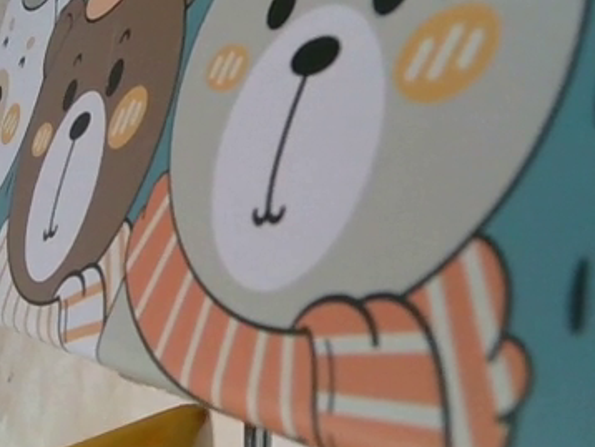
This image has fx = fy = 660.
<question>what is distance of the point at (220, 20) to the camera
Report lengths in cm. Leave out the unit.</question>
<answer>6.6</answer>
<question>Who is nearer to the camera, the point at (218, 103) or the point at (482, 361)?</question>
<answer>point at (482, 361)</answer>
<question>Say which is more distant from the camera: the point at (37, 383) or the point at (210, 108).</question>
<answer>point at (37, 383)</answer>
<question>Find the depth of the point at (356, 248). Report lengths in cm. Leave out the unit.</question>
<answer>4.3</answer>
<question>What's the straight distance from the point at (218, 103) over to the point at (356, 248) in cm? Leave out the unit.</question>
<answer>2.5</answer>
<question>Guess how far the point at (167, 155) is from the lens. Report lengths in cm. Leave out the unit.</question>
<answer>6.6</answer>
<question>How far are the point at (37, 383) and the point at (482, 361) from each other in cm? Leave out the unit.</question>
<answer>26.3</answer>
